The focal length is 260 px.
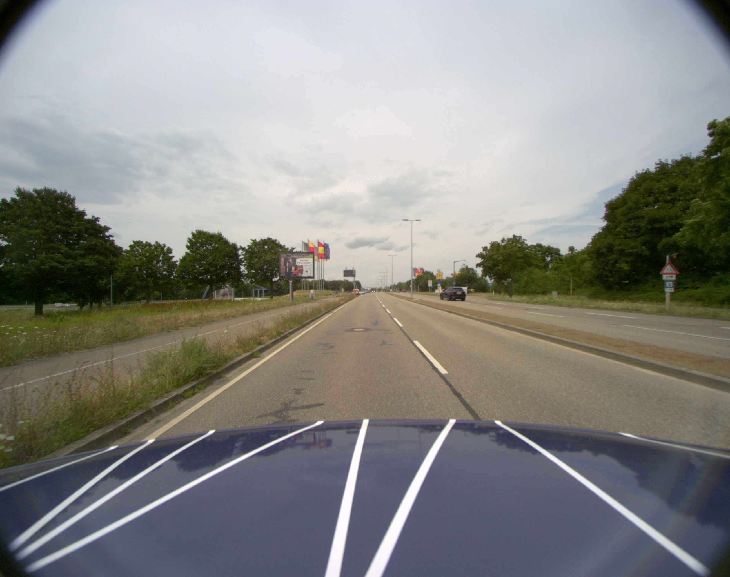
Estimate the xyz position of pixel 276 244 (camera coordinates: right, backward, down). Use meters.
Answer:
(-18.35, -52.34, -9.46)

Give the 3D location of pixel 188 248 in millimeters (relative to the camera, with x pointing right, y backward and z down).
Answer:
(-32583, -46960, -7899)

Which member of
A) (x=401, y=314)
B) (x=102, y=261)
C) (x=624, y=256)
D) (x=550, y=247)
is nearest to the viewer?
(x=401, y=314)

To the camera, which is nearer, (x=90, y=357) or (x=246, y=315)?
(x=90, y=357)

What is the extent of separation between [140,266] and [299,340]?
162ft

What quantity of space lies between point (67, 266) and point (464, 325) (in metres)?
39.8

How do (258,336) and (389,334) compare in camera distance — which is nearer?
(258,336)

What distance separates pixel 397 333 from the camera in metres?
9.72

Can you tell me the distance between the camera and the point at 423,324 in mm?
11692

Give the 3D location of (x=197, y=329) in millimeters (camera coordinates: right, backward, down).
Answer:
(-6710, -10204, 1524)

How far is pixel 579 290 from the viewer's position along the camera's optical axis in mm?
31997

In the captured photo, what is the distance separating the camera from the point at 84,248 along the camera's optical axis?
29.7 m

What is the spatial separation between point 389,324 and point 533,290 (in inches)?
1502

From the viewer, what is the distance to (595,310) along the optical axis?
1912 centimetres

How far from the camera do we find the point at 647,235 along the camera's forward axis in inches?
952

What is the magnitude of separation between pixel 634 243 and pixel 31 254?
2278 inches

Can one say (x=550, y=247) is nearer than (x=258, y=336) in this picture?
No

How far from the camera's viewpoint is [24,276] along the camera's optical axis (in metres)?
26.7

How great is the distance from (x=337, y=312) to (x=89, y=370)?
13.9 metres

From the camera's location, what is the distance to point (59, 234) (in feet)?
94.7

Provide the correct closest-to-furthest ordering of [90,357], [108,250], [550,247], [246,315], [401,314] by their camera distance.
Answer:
[90,357], [246,315], [401,314], [108,250], [550,247]

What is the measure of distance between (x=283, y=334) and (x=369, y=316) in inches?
275

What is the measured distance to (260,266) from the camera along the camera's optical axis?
4758 centimetres
